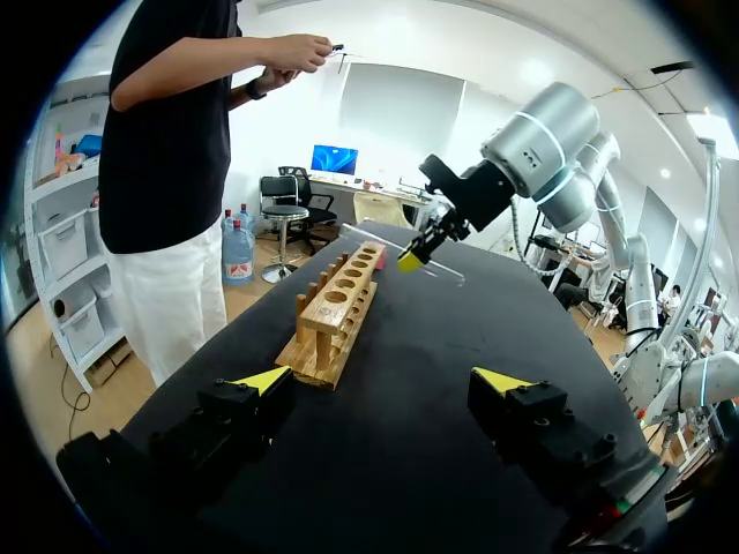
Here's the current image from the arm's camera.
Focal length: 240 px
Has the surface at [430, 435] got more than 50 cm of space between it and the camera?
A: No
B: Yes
A: No
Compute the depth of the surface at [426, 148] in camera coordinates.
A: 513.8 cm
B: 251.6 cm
B: 251.6 cm
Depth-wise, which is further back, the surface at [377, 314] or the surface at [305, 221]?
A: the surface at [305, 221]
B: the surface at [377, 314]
A: the surface at [305, 221]
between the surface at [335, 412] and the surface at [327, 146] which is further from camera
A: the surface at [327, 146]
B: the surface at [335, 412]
A: the surface at [327, 146]
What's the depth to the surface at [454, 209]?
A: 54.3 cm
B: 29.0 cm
B: 29.0 cm
